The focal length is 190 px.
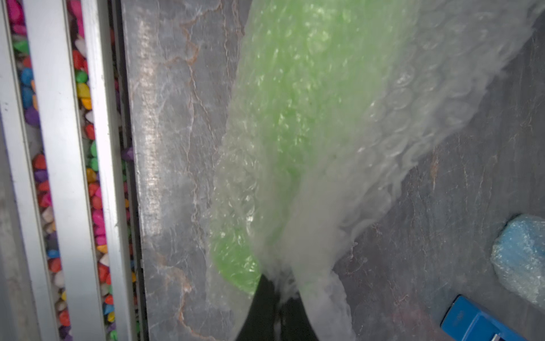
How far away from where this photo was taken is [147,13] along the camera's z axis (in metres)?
0.13

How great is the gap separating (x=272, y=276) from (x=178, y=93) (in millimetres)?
132

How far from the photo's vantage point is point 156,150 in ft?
0.47

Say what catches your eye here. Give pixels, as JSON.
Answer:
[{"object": "bubble wrap sheet", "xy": [398, 103]}, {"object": "glass", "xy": [294, 88]}]

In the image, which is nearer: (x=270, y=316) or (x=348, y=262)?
(x=270, y=316)

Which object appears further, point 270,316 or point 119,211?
point 119,211

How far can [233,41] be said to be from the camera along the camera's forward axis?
0.15m

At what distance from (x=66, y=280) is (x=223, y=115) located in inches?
6.58

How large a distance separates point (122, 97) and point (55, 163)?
0.06 m

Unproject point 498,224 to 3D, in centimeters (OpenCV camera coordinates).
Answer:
(31.4, 7.8, 26.7)

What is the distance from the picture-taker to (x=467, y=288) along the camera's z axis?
0.27m

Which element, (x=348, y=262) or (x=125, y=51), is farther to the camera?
(x=348, y=262)

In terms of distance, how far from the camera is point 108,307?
0.16 metres

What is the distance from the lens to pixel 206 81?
0.14m

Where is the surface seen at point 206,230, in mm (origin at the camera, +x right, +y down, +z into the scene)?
(-57, 52, 163)

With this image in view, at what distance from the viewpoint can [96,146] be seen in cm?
13.8

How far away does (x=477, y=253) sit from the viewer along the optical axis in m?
0.27
